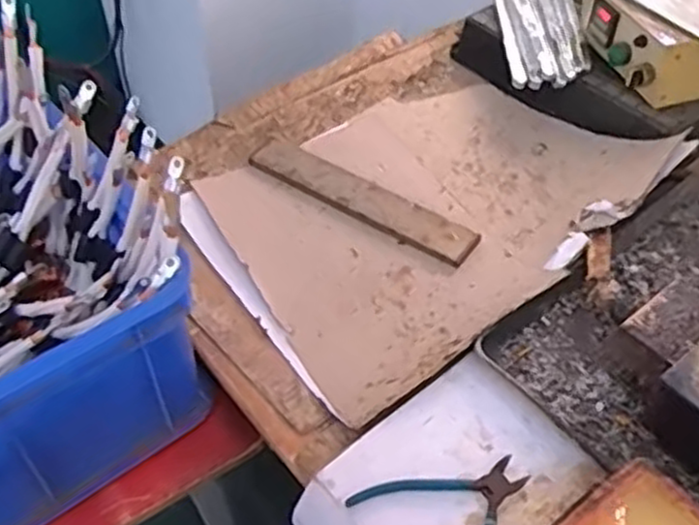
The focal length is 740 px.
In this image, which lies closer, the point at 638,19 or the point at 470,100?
the point at 638,19

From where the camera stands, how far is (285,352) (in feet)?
2.46

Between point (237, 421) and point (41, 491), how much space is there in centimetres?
18.8

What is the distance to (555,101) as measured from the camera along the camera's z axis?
0.94 meters

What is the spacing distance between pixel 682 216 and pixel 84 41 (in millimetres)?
1344

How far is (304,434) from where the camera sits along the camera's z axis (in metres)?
0.69

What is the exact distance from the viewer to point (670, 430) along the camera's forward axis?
2.106ft

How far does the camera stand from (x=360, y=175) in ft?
2.98

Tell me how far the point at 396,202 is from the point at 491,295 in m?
0.18

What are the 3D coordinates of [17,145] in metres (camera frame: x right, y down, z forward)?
(-0.346, -0.122, 0.774)

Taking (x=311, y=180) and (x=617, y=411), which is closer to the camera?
(x=617, y=411)

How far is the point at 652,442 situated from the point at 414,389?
210 mm

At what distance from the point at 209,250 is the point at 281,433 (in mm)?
250

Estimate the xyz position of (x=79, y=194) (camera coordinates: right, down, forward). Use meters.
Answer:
(-0.265, -0.067, 0.730)

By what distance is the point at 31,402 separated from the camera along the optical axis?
583 mm

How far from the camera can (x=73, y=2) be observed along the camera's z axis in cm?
152.0

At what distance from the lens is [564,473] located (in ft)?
2.06

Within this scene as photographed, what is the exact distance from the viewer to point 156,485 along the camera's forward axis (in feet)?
2.30

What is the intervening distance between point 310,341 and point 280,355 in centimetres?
3.5

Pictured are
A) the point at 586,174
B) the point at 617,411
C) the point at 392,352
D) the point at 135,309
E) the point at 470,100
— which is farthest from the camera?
the point at 470,100

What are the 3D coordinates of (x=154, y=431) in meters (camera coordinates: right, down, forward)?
(-0.190, 0.164, 0.722)

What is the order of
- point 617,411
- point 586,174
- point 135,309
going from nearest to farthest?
point 135,309
point 617,411
point 586,174

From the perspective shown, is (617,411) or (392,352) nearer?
(617,411)
